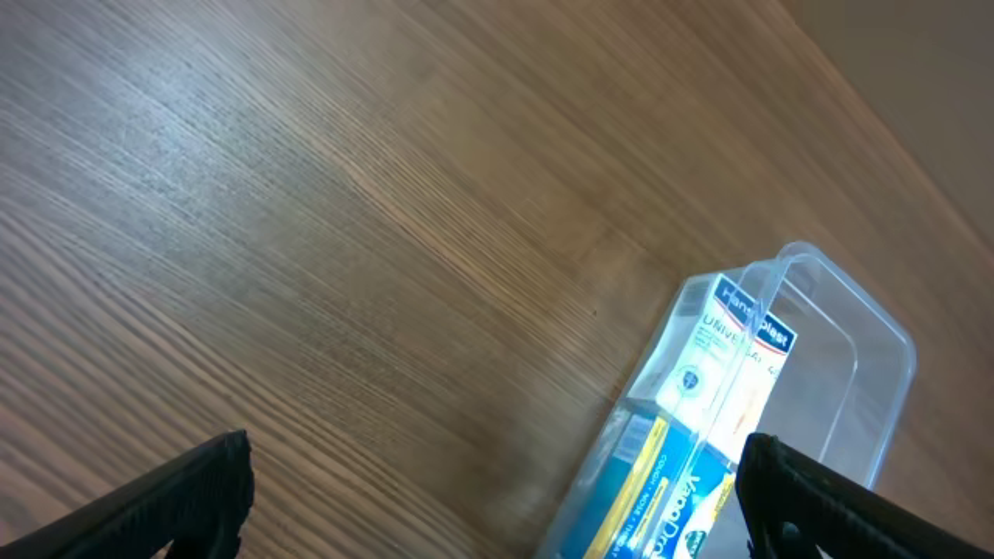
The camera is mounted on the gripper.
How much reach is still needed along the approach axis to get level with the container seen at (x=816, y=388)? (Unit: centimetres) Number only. 26.3
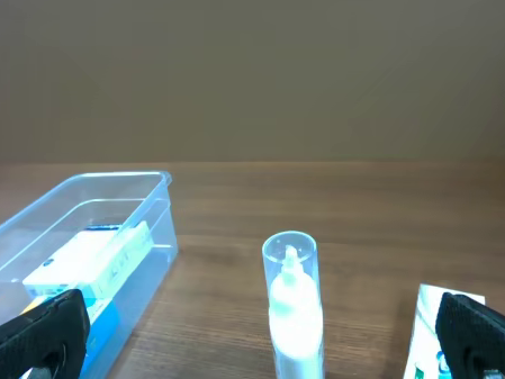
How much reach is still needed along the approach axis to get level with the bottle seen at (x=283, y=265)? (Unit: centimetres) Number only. 8.4
